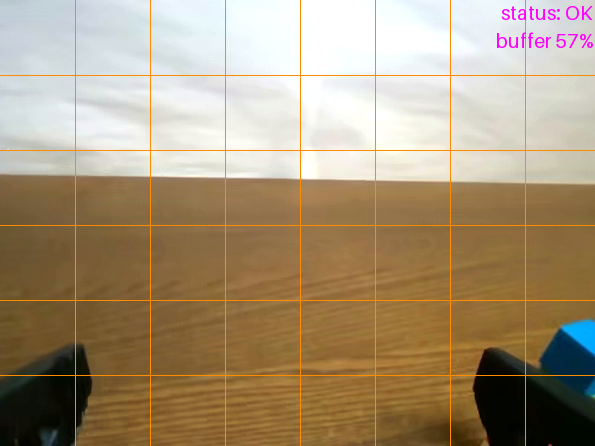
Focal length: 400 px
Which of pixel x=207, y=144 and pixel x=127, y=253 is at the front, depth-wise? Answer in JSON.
{"value": "pixel x=127, y=253"}
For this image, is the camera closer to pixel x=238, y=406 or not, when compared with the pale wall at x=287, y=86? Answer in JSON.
{"value": true}
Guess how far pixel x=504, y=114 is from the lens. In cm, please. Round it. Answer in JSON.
{"value_cm": 76}
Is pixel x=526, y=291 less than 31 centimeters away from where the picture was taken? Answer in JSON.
{"value": false}
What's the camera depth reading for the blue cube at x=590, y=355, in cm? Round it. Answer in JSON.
{"value_cm": 23}
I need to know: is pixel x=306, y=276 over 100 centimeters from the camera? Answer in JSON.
{"value": false}
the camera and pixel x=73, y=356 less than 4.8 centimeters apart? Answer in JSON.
{"value": false}
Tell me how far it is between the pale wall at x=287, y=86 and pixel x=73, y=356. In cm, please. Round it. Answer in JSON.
{"value_cm": 57}
